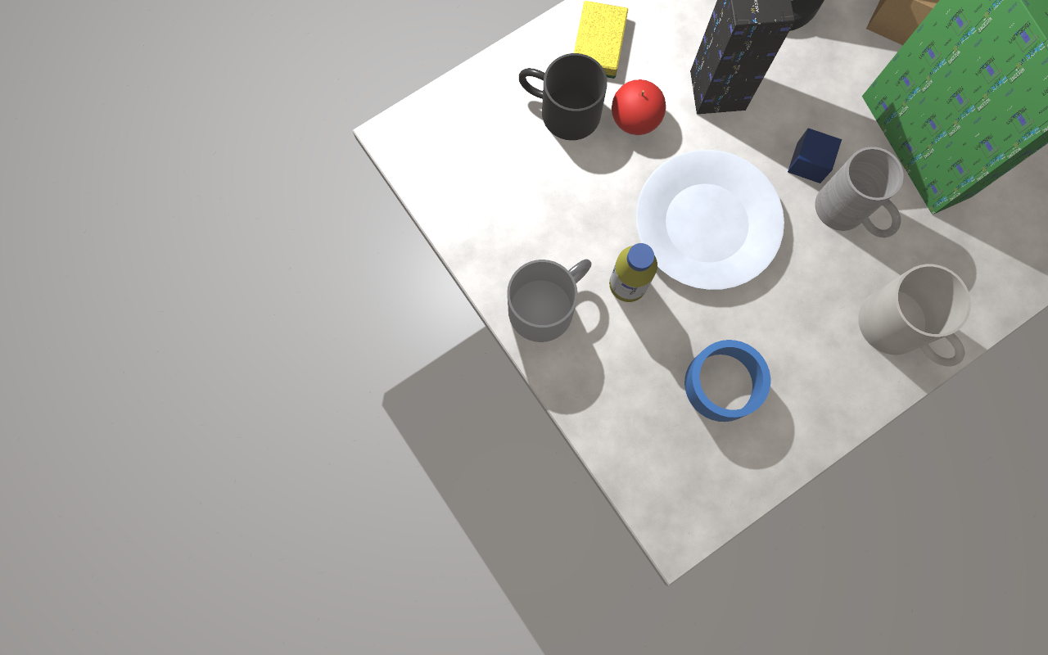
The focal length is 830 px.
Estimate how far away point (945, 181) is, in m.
1.037
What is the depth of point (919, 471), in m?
1.615
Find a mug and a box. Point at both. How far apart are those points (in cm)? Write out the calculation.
Mug: pixel (544, 298), depth ≈ 106.0 cm
Box: pixel (738, 52), depth ≈ 97.5 cm
Offset across the image ≈ 36.3 cm
Depth offset = 106.0 - 97.5 = 8.5 cm
Distance = √(offset across the image² + depth offset²) = √(36.3² + 8.5²) = 37.3 cm
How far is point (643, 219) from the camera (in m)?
1.071
